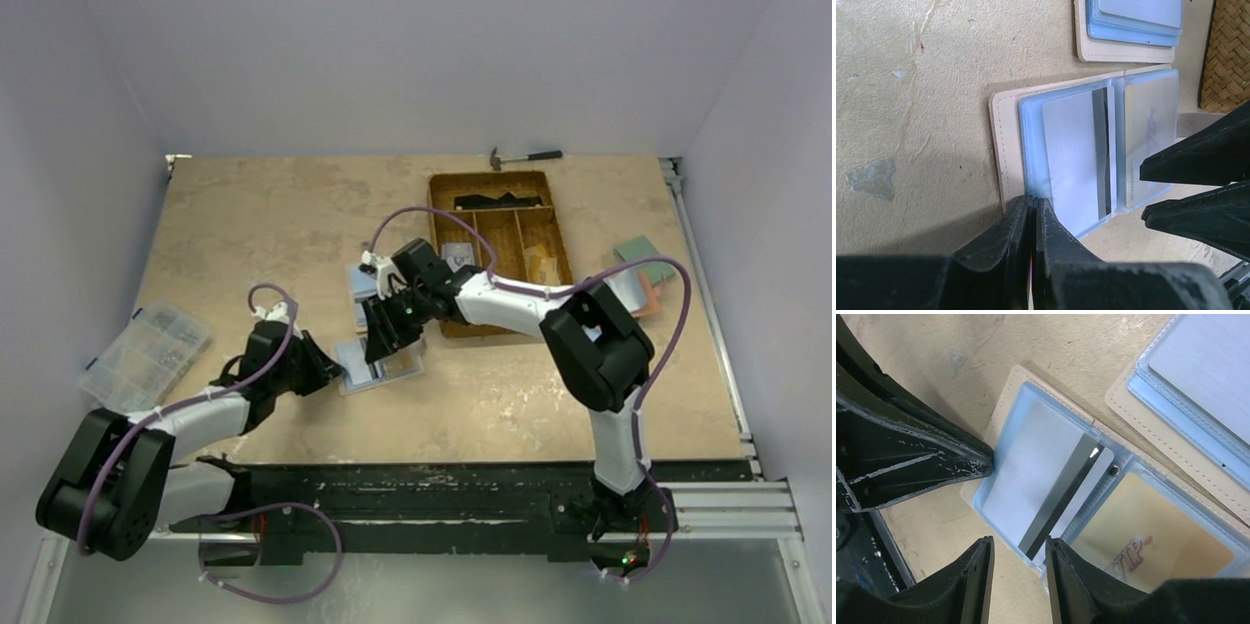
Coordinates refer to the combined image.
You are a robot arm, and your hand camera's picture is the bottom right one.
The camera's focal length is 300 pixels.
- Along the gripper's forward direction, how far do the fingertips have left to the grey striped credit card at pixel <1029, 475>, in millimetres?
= 57
